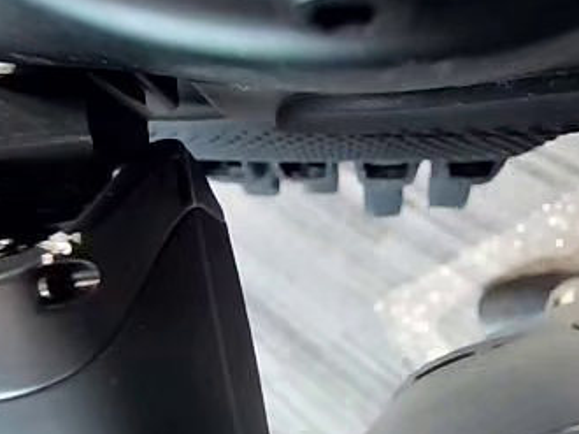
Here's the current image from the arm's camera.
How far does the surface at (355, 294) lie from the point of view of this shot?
Close to 25.1 inches.
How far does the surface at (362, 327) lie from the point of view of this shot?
Close to 25.0 inches.
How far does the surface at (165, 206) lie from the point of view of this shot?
Close to 2.5 inches.
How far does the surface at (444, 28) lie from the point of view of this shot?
Close to 2.0 inches.
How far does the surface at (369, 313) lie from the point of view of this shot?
Close to 24.9 inches.
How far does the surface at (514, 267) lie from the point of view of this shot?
Close to 22.5 inches.
